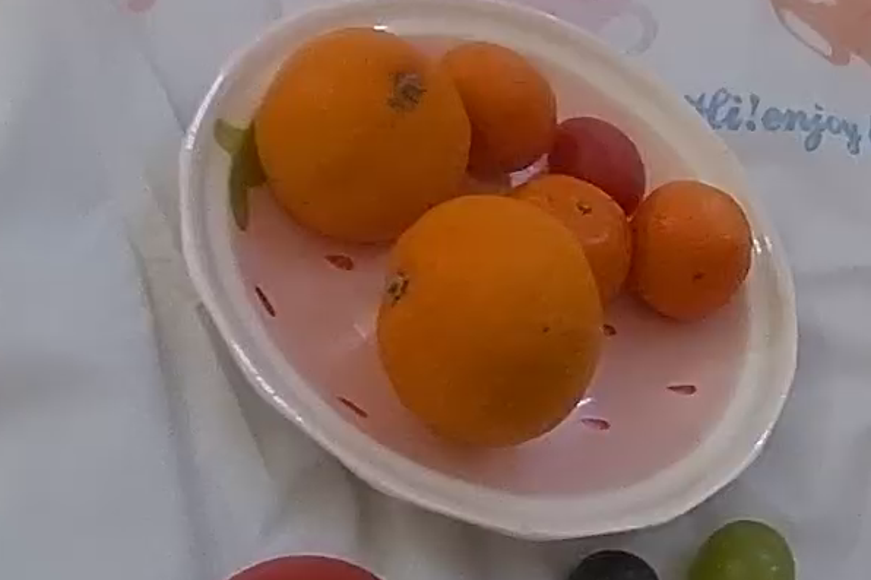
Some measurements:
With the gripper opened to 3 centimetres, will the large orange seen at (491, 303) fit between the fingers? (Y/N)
N
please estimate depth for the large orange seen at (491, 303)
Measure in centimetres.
20.9 centimetres
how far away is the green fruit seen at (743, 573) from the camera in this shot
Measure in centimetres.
22.3 centimetres
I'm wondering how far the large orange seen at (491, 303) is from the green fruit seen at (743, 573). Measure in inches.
4.1 inches
